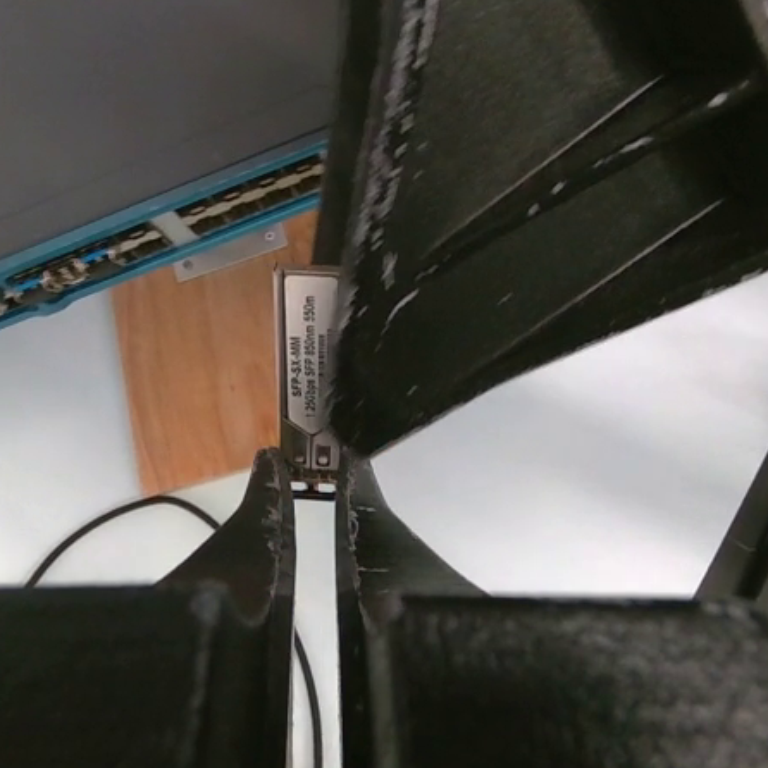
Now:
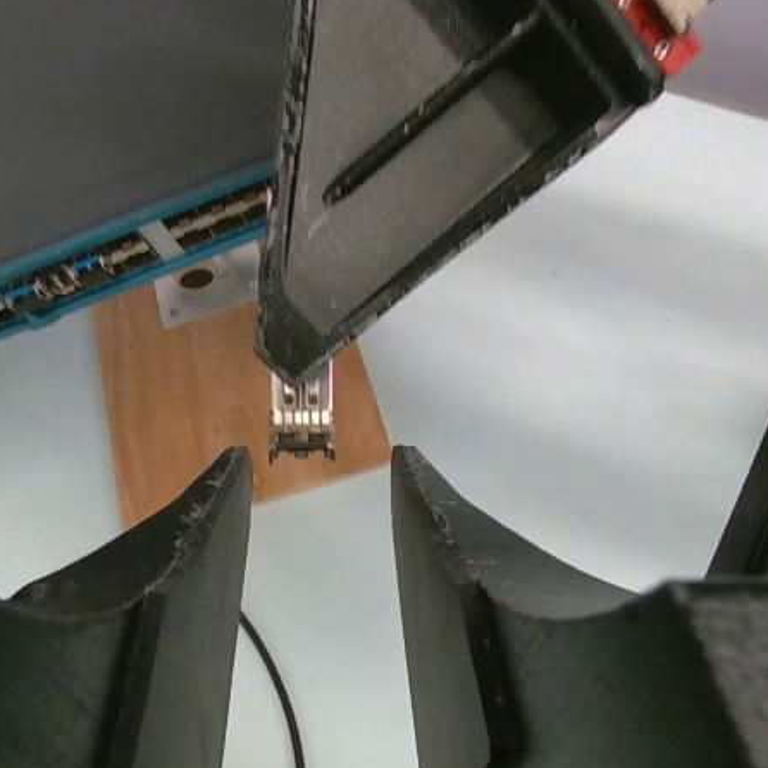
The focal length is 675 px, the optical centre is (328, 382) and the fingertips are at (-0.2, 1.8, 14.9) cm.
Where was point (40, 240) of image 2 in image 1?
[48, 230]
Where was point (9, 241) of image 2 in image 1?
[14, 232]
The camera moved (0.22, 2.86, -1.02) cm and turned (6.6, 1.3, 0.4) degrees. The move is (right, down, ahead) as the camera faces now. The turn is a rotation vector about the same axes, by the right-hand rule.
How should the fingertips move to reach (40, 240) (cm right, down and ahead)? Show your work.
In image 1: (48, 230)
Lens distortion: small
Corrected for the turn = (48, 230) rotated by (-6.6, -1.3, -0.4) degrees = (35, 311)
Parallax in y = 311 - 240 = 71 px
Pixels from centre = 311 - 382 = -71 px
Depth = (focal length * move down - pixels from centre * move ahead) / parallax = (675 * 2.86 - (-71) * (-1.02)) / 71 = (1930.5 - 72.42) / 71 = 1858.08 / 71 = 26.2 cm
Right of the camera ≈ -11.3 cm
Down from the camera ≈ -5.6 cm
Offset = (right, down, depth) - fingertips = (-11.3, -5.6, 26.2) - (-0.2, 1.8, 14.9) = (-11.1, -7.4, 11.3) cm
Between the fingers? no
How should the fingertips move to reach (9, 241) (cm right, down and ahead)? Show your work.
In image 1: (14, 232)
Lens distortion: small
Corrected for the turn = (14, 232) rotated by (-6.6, -1.3, -0.4) degrees = (0, 313)
Parallax in y = 313 - 241 = 72 px
Pixels from centre = 313 - 382 = -69 px
Depth = (focal length * move down - pixels from centre * move ahead) / parallax = (675 * 2.86 - (-69) * (-1.02)) / 72 = (1930.5 - 70.38) / 72 = 1860.12 / 72 = 25.8 cm
Right of the camera = (x - centre x) * depth / focal length = (9 - 328) * 25.8 / 675 = -12.2 cm
Down from the camera = (y - centre y) * depth / focal length = (241 - 382) * 25.8 / 675 = -5.4 cm
Offset = (right, down, depth) - fingertips = (-12.2, -5.4, 25.8) - (-0.2, 1.8, 14.9) = (-12.0, -7.2, 10.9) cm
Between the fingers? no
